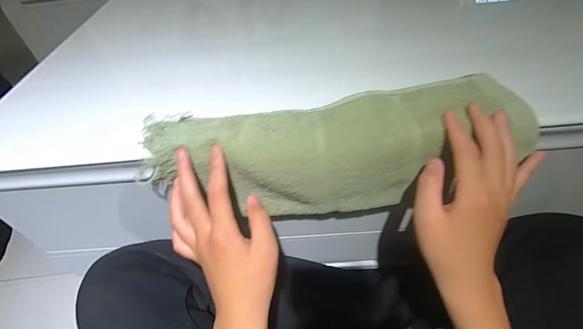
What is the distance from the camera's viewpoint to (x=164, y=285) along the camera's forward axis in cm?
36.5

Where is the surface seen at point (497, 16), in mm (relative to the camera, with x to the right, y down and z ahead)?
(981, -704, 1460)

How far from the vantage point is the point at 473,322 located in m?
0.271

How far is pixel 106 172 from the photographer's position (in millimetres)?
503

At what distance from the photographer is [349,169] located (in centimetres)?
31.1

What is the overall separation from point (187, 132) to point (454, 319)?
0.307 meters

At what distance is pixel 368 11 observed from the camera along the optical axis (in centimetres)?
116.6

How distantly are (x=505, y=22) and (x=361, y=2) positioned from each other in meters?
0.829

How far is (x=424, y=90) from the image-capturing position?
0.333m

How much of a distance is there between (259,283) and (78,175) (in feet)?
1.194

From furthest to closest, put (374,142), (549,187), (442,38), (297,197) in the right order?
(442,38)
(549,187)
(297,197)
(374,142)

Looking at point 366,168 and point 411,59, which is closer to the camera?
point 366,168

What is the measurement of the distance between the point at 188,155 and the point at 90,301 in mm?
221

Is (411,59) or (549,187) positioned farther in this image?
(411,59)

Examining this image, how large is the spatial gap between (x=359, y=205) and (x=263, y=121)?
14.8 cm

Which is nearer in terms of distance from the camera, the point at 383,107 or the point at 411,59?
the point at 383,107

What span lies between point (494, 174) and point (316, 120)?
0.554ft

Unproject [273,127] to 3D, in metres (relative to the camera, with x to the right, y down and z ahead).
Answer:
(-0.018, -0.038, 0.311)

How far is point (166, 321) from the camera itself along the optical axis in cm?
34.8

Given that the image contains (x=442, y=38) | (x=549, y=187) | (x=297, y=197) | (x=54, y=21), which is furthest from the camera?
(x=442, y=38)

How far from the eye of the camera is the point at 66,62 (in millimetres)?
538

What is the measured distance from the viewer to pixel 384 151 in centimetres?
30.1

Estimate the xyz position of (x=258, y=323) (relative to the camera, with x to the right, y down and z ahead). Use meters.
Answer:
(-0.031, 0.149, 0.288)
